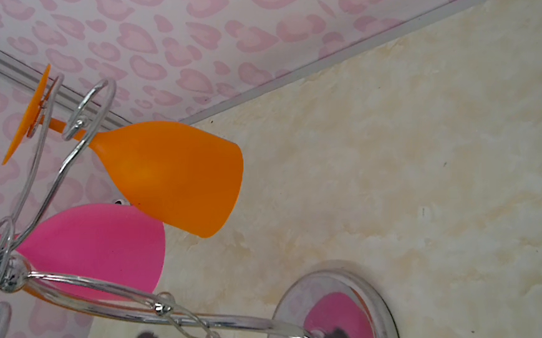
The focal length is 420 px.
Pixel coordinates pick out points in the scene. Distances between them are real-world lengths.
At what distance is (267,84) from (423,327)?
1.356 ft

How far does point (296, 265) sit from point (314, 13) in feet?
1.013

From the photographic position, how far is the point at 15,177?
79.9 cm

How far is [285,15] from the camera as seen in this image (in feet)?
1.871

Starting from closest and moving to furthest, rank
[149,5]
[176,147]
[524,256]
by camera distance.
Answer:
1. [176,147]
2. [524,256]
3. [149,5]

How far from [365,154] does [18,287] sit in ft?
1.211

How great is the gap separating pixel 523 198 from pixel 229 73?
0.480 meters

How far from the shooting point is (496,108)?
40.8cm

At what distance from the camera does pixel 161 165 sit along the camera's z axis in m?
0.316

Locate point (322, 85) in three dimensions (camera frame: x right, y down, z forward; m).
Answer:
(0.069, -0.112, 0.589)

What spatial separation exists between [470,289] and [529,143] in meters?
0.127

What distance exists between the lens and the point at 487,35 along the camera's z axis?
0.439m

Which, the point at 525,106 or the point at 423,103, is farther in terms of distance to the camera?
the point at 423,103

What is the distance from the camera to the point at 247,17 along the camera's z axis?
0.585m

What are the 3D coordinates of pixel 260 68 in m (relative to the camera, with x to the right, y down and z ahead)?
(-0.021, -0.160, 0.686)

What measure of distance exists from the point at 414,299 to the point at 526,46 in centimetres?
24.4

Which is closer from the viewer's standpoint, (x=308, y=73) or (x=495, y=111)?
(x=495, y=111)

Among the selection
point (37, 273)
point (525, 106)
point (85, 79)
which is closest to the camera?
point (37, 273)

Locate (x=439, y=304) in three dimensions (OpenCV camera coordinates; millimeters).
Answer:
(140, 104, 386)

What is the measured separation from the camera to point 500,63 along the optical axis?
42.0 centimetres

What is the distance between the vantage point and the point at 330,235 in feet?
1.604

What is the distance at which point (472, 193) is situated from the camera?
39.7 cm

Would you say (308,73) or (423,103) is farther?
(308,73)
